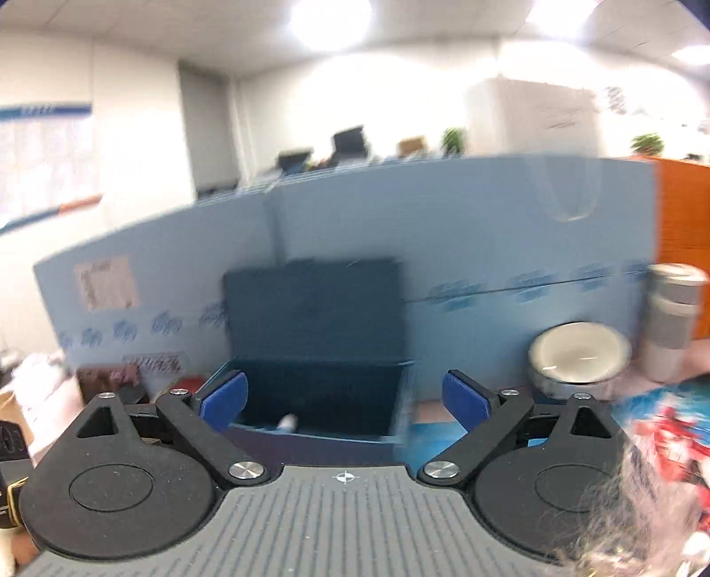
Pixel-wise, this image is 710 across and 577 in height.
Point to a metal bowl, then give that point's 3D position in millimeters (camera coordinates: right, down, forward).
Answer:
(577, 360), at (237, 66, 270)

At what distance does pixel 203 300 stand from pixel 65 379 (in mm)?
535

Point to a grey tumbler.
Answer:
(675, 324)

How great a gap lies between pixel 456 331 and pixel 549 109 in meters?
0.272

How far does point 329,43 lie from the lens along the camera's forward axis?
2.910m

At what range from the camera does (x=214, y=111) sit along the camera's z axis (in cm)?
318.9

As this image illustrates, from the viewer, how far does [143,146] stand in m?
2.198

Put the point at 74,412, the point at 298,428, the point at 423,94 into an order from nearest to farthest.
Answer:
the point at 298,428 < the point at 74,412 < the point at 423,94

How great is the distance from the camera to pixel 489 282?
1.044 feet

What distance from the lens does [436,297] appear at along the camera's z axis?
12.99 inches

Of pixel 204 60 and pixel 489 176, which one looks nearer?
pixel 489 176

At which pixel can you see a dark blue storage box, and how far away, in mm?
[311, 355], 337 mm

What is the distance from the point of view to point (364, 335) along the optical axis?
0.317 metres

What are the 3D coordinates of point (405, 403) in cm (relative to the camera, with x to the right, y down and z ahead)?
(5.1, 8.9, 26.0)

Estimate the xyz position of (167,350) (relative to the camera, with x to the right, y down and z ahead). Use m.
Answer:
(-0.251, 0.079, 0.420)

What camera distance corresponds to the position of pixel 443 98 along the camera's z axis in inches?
125.25

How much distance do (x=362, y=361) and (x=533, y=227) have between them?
22.2 cm

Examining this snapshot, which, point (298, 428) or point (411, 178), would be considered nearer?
point (411, 178)

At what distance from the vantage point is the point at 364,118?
3.453 m

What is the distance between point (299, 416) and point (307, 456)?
125mm
